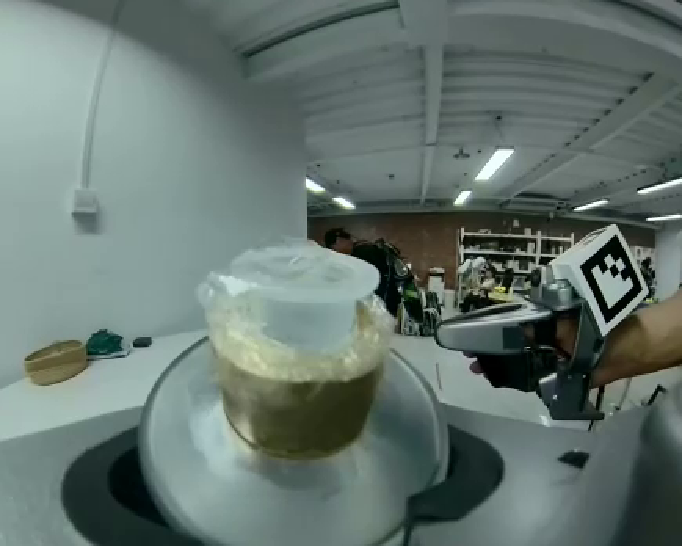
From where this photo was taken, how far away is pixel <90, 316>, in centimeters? 57.4 centimeters
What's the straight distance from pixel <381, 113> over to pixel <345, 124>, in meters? 0.476 meters
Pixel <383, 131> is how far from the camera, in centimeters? 287.8 centimeters
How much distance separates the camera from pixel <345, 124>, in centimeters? 270.6 centimeters
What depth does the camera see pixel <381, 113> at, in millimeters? 2453 millimeters
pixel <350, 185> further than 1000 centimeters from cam nope
